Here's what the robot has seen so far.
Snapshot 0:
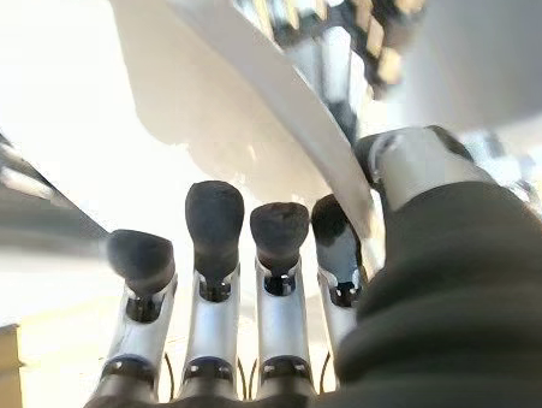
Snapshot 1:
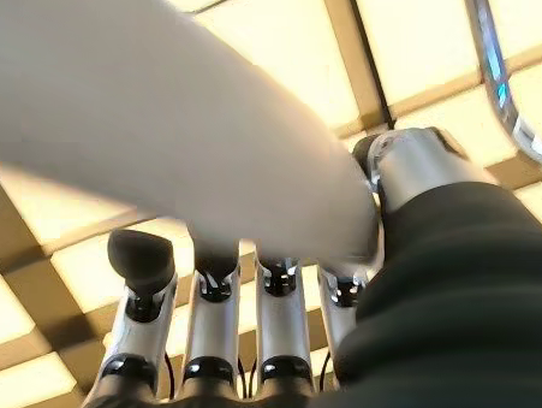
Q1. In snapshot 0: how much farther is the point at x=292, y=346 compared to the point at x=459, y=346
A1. 5.7 centimeters

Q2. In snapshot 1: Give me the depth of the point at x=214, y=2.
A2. 44.6 centimeters

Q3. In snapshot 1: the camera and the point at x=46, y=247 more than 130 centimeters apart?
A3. no

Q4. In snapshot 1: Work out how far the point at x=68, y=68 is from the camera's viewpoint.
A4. 5.2 centimeters

